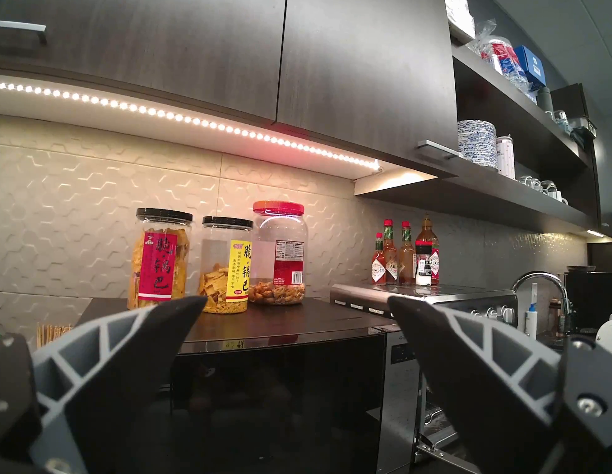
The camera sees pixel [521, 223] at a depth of 135.7 cm.
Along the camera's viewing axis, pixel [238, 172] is 75.6 cm out.
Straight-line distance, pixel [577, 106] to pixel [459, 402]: 226.2 cm.
